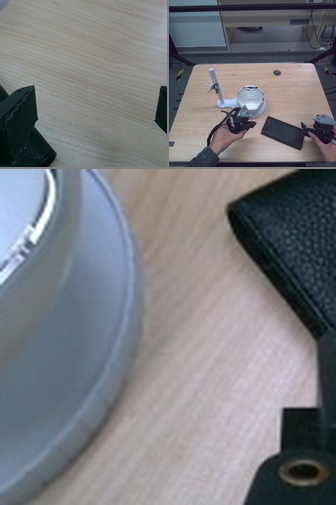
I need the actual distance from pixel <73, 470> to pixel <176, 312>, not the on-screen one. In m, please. 0.062 m
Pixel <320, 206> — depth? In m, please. 0.207 m
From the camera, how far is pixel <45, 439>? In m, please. 0.190 m
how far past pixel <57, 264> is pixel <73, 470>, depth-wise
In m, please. 0.036 m
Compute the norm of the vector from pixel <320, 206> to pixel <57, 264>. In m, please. 0.097 m
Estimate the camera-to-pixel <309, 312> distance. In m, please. 0.194 m
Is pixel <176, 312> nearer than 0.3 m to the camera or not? yes
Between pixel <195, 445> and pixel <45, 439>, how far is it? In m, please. 0.045 m
